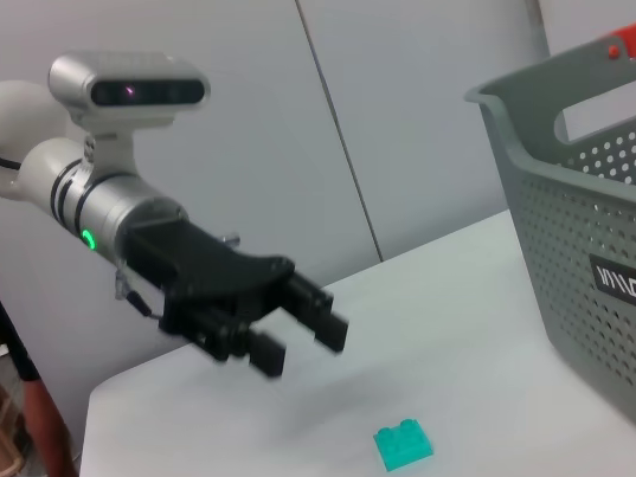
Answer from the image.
Question: If you measured straight from point (63, 341) to point (186, 45) with a ruler, what would you get?
Answer: 0.352 meters

Question: distance camera point (85, 44)
Answer: 0.743 meters

Question: Measure point (411, 155) to point (139, 21), straight line.
Answer: 0.334 meters

Question: Say which is nearer to the lens: point (186, 45) or point (295, 371).
Answer: Point (295, 371)

